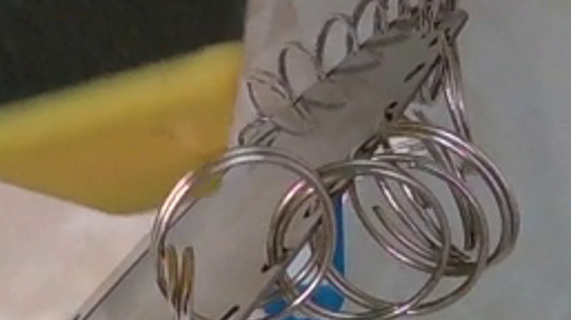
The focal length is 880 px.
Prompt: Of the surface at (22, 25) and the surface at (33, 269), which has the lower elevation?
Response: The surface at (33, 269).

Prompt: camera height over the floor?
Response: 0.223 m.

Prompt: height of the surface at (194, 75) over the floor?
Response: 0.144 m.

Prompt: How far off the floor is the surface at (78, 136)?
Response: 0.137 m.

